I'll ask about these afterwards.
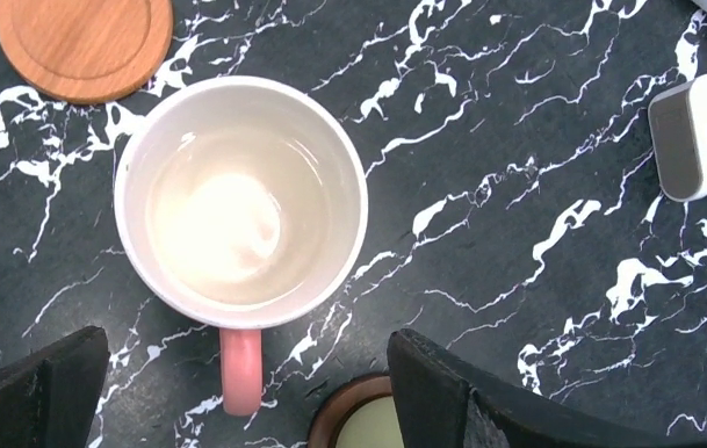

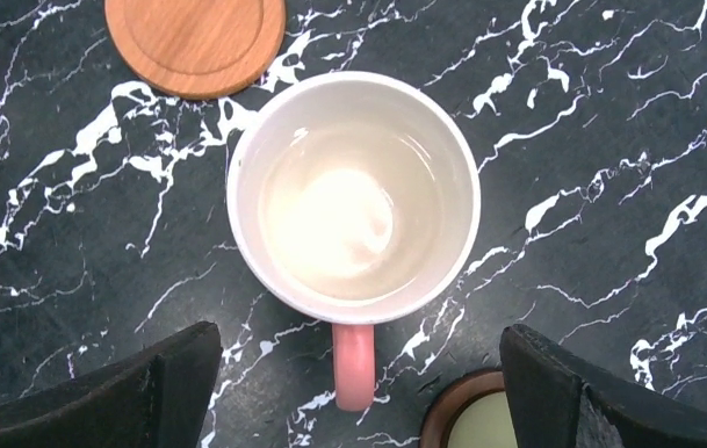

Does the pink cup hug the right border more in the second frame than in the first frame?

Yes.

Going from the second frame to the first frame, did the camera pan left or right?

Right.

